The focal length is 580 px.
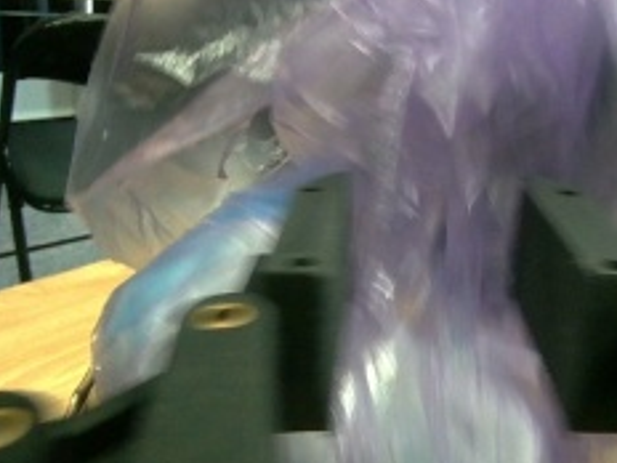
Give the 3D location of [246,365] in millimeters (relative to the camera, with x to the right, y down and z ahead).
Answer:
(-6, 14, 62)

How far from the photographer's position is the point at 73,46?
3.393ft

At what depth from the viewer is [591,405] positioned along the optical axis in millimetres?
76

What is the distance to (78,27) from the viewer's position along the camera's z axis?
1.021 m

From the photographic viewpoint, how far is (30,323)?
22.45 inches

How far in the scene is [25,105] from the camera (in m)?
1.724

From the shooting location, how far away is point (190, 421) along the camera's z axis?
5.5 cm

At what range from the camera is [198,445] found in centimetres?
5.2

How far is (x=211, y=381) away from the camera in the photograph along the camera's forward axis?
6.0 centimetres

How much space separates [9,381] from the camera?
0.507 m
